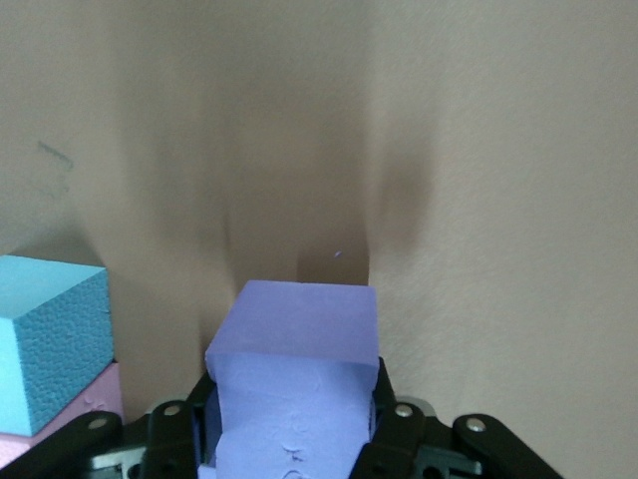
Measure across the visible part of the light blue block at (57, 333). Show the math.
True size ≈ 7.7 cm
Edge pixels: (57, 261), (57, 415)
Size in pixels = 415 - 261 = 154 px
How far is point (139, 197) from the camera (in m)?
0.19
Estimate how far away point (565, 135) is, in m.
0.17
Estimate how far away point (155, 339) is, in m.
0.22
